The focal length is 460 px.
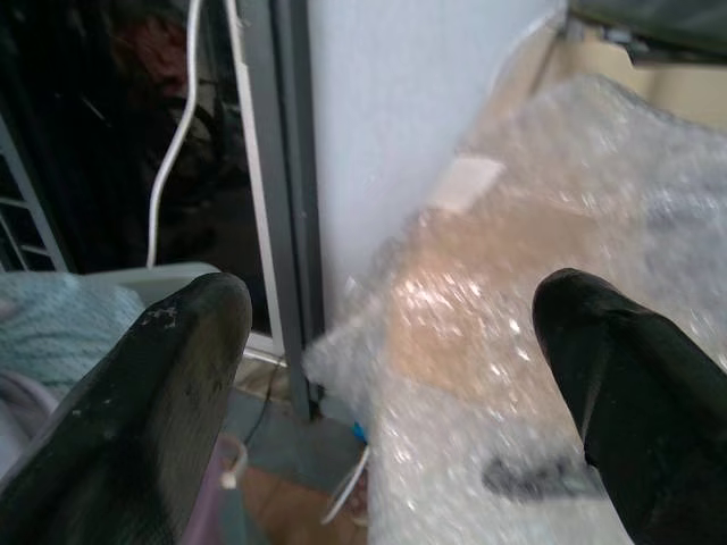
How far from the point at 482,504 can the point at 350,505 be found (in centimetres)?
83.5

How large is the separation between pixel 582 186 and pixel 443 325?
7.5cm

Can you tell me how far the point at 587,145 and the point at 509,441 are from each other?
121 millimetres

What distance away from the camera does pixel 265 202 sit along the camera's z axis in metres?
0.81

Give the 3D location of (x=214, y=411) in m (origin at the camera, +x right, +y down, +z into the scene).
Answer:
(-0.027, 0.025, 0.082)

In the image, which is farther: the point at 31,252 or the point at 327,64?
the point at 31,252

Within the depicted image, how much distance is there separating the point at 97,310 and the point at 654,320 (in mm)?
387

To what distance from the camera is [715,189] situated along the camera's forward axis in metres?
0.16

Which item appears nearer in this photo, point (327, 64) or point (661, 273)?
point (661, 273)

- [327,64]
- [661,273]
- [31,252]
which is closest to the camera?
[661,273]

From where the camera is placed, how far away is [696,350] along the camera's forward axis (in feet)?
0.22

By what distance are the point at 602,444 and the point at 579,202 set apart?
0.12 metres

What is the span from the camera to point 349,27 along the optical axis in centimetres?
64.9

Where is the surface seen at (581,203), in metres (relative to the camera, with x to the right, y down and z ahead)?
(0.080, -0.025, 0.170)

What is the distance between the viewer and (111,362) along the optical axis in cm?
6.4

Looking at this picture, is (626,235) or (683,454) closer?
(683,454)

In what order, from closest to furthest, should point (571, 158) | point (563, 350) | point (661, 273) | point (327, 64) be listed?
point (563, 350)
point (661, 273)
point (571, 158)
point (327, 64)

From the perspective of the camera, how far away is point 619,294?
0.09 metres

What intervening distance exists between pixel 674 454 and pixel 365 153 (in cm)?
72.4

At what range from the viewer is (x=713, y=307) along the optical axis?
0.442ft

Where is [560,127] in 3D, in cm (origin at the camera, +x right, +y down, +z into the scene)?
(8.5, -6.2, 19.8)

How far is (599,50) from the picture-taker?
39.1cm

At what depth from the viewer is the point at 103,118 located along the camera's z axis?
0.99 meters
